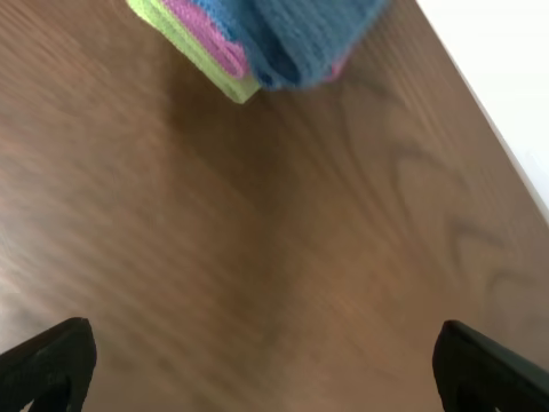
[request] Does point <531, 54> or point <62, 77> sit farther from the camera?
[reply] point <531, 54>
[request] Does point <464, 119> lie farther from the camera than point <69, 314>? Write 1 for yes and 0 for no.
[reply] 1
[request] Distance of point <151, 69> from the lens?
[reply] 0.226 m
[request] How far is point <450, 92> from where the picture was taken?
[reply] 0.345 m
